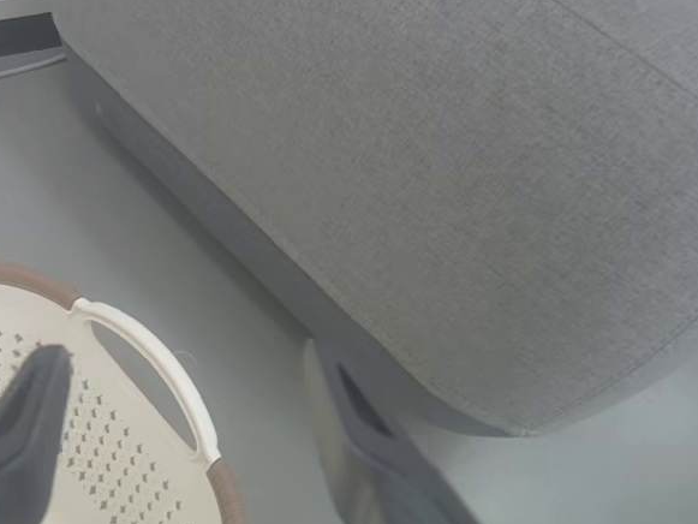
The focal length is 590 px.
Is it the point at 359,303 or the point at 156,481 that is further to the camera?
the point at 359,303

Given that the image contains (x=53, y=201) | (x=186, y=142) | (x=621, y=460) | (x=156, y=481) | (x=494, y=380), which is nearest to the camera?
(x=156, y=481)

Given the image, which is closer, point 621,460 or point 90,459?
point 90,459

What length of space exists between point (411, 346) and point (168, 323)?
0.214 meters

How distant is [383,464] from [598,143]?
0.945 ft

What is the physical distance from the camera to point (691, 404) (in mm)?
727

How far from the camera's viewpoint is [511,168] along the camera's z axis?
34.5cm

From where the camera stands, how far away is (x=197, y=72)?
17.15 inches

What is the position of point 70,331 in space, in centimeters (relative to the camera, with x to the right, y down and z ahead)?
(-14.9, 3.7, 29.3)

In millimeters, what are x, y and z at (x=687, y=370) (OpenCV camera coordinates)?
(383, 129, 766)

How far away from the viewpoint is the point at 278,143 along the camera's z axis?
0.417m

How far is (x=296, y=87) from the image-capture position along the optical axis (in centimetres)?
39.6

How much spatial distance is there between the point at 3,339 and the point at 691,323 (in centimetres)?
38.4

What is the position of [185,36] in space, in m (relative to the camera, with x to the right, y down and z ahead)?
(-0.119, -0.167, 0.431)

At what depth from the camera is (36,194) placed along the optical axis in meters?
0.521

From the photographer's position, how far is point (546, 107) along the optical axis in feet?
1.096

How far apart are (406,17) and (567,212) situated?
0.448 ft

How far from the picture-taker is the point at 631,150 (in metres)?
0.326

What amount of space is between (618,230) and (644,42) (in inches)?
3.59

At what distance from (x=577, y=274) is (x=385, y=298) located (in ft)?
0.381

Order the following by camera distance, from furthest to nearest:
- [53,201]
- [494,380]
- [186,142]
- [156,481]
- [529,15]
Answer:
[53,201] > [186,142] > [494,380] > [529,15] > [156,481]

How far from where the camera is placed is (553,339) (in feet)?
1.204
